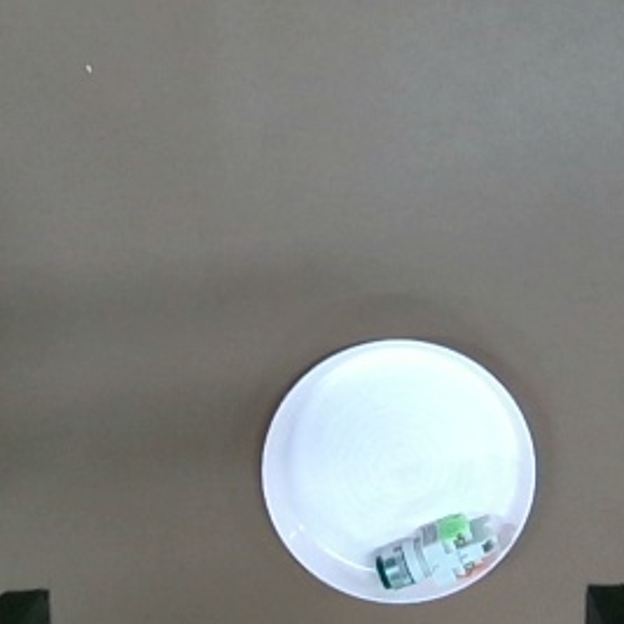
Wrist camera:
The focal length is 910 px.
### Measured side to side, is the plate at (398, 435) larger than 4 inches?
yes

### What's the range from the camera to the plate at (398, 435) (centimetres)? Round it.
62 centimetres

